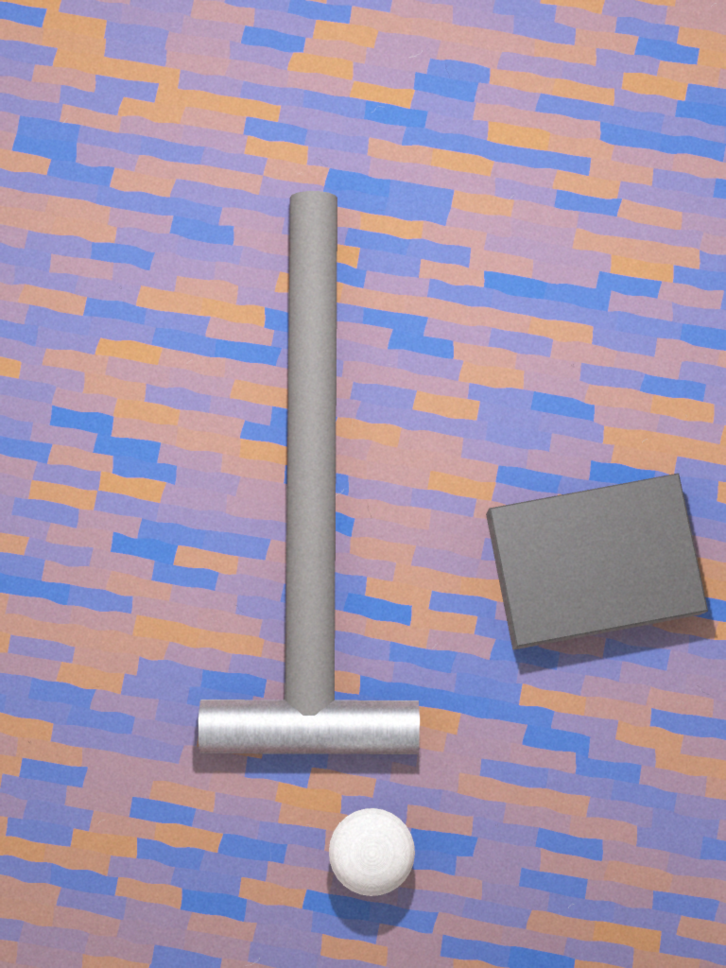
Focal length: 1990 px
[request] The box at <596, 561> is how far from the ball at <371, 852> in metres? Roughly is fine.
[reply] 0.18
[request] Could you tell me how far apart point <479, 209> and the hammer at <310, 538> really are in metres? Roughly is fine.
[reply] 0.20
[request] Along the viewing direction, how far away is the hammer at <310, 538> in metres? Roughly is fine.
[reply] 1.01
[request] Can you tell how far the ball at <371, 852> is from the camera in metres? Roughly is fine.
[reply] 0.97
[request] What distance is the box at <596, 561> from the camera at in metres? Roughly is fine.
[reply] 1.00
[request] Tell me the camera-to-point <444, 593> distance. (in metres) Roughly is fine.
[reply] 1.03
